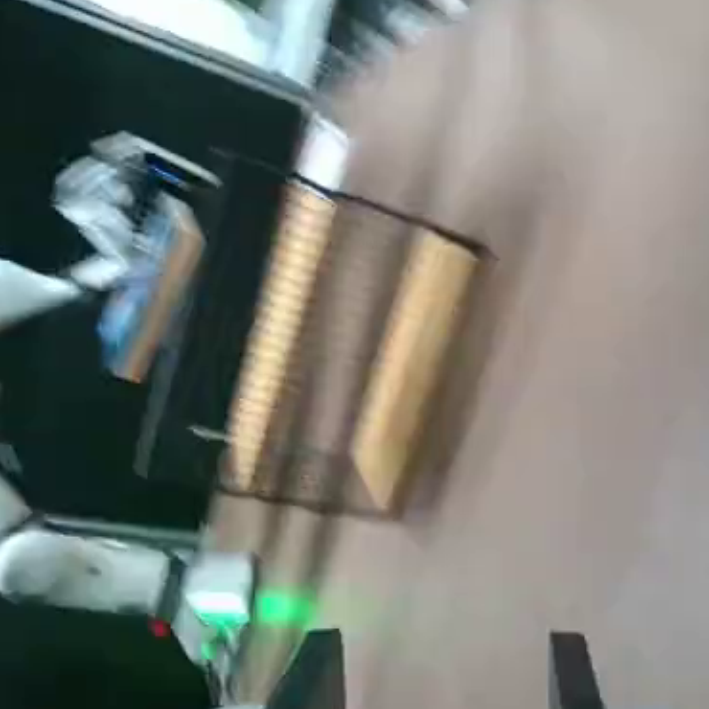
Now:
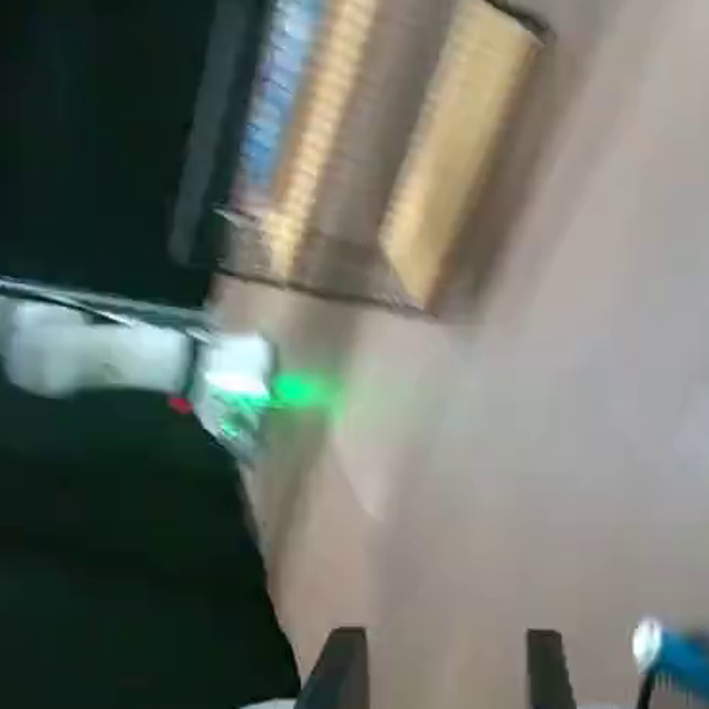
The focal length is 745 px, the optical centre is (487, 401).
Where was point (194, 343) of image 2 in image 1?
[175, 564]
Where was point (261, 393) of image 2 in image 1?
[240, 612]
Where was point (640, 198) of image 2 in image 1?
[568, 389]
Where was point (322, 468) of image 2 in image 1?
hidden
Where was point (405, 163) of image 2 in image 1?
[365, 375]
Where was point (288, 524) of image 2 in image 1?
out of view
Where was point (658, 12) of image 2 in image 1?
[572, 229]
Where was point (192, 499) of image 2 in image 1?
out of view
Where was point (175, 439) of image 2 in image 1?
[153, 667]
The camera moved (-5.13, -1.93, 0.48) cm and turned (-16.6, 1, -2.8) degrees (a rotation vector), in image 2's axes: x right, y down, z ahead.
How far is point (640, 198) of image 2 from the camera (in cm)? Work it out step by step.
Same point in image 1: (568, 389)
Lens distortion: small
Corrected for the turn = (568, 389) rotated by (16.6, -1, 2.8) degrees = (564, 170)
Parallax in x = 564 - 640 = -76 px
Pixels from centre = 564 - 487 = 77 px
Depth = (focal length * move right - pixels from centre * move ahead) / parallax = (745 * (-5.13) - 77 * 0.48) / (-76) = (-3821.85 - 36.96) / (-76) = -3858.81 / (-76) = 50.8 cm
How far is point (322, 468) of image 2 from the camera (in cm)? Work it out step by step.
Same point in image 1: hidden, so can't triangulate
Depth by eye ~ 100.7 cm
